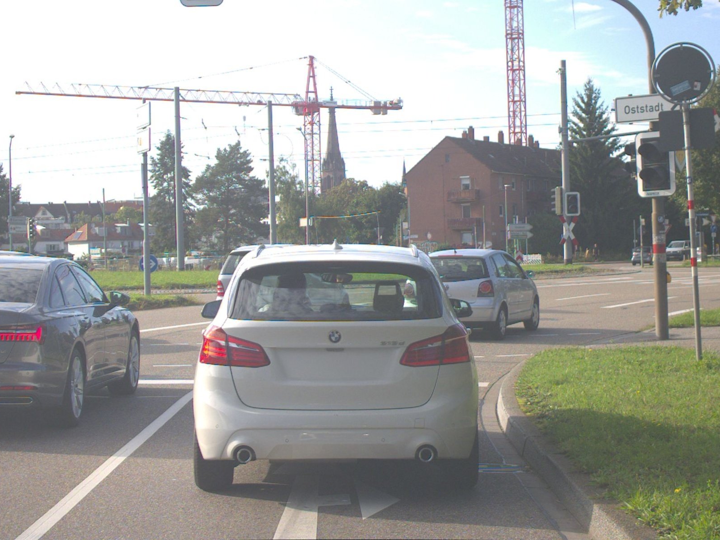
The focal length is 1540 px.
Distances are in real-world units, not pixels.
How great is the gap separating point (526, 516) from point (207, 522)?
1825mm

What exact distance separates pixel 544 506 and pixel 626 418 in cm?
282

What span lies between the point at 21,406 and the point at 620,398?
16.8ft

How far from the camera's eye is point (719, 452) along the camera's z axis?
9.90 m

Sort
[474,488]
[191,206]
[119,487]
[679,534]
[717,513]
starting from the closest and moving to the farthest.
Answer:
[679,534] → [717,513] → [474,488] → [119,487] → [191,206]

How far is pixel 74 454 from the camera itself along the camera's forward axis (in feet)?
37.9

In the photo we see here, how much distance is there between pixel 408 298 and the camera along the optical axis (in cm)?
899

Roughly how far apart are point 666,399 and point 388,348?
4.84 metres

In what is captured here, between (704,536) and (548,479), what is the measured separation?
10.8 ft

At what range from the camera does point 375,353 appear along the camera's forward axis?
29.2 feet

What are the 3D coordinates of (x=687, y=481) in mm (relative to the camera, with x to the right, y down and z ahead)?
(1872, 1202, 8819)

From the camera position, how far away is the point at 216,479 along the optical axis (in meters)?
9.29

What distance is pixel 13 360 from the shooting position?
473 inches

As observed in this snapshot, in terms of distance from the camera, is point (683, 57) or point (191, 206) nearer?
point (683, 57)

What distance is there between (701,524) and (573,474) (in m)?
2.18

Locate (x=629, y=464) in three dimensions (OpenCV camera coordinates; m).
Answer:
(1.65, 1.19, 9.47)

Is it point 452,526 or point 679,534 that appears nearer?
point 679,534

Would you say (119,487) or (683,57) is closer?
(119,487)

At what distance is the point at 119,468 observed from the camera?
1080 centimetres

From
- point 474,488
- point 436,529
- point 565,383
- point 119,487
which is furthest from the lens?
point 565,383

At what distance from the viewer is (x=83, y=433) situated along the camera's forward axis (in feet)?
42.0

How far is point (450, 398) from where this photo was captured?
29.5 feet

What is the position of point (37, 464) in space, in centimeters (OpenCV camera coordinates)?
(-234, 140, 1116)
